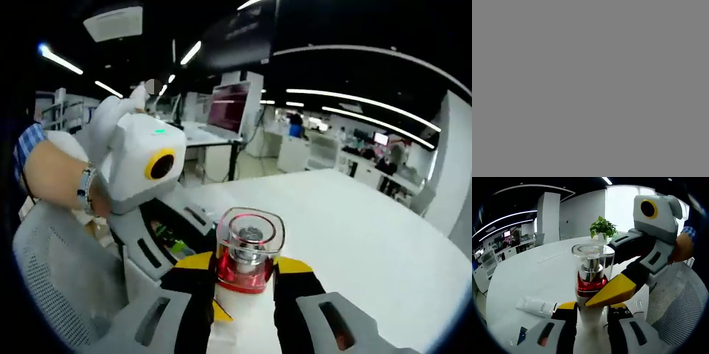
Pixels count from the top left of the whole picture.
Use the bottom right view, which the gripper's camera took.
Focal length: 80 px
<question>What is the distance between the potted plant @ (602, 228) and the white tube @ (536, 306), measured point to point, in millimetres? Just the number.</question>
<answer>1065</answer>
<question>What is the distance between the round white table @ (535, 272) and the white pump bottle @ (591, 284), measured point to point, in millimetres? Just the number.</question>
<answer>360</answer>
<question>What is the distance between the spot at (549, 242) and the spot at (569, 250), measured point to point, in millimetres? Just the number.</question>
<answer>2544</answer>
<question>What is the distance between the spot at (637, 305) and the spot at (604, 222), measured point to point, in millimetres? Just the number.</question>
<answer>1131</answer>
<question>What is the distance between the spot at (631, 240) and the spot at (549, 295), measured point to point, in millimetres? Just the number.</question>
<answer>258</answer>
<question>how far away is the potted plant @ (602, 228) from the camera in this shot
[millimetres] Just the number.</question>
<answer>965</answer>
